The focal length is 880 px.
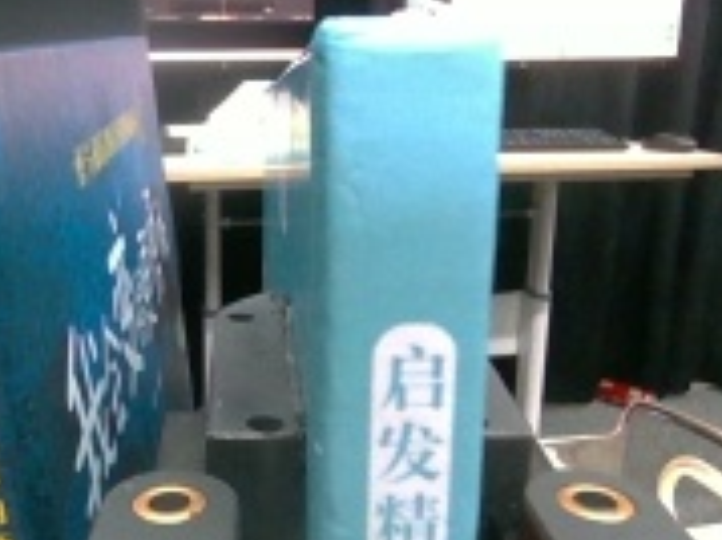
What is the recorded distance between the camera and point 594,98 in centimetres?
222.3

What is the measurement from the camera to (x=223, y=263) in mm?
1869

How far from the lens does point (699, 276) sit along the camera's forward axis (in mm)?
2454

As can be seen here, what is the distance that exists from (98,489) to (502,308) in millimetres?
1946

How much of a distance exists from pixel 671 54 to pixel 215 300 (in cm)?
105.3

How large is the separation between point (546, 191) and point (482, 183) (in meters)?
1.929

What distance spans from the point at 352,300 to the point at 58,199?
0.087 metres

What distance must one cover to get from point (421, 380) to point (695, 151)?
68.58 inches

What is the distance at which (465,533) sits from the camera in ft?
0.221

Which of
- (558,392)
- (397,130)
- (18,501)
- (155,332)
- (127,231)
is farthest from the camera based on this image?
(558,392)

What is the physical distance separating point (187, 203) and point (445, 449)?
1.771 meters

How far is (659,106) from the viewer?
2332 millimetres

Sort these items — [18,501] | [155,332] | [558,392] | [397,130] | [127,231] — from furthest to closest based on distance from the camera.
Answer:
[558,392]
[155,332]
[127,231]
[18,501]
[397,130]

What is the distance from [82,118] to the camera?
0.536 ft

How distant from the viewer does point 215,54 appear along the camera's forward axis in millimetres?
1719

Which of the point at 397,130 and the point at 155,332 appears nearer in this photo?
the point at 397,130

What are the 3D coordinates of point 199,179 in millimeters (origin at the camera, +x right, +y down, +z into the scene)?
(-258, -144, 1379)

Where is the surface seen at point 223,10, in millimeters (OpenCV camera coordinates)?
(-271, -506, 1713)

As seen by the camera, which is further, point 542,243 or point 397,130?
point 542,243

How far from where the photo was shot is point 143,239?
0.227 m

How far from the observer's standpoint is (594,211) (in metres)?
2.323

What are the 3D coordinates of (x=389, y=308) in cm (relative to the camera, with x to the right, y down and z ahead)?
(0.2, 0.3, 6.3)

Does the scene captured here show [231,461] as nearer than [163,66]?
Yes
